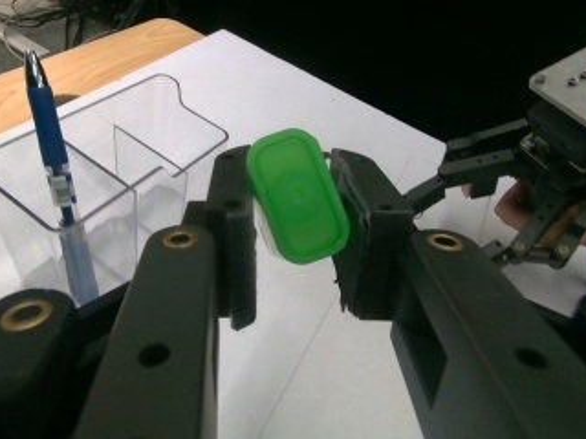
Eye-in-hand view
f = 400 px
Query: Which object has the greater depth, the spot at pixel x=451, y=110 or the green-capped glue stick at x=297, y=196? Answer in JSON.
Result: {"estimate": "spot at pixel x=451, y=110"}
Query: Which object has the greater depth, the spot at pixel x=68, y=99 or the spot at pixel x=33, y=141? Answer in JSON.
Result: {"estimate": "spot at pixel x=68, y=99"}
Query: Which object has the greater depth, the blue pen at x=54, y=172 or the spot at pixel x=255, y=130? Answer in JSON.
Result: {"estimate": "spot at pixel x=255, y=130"}
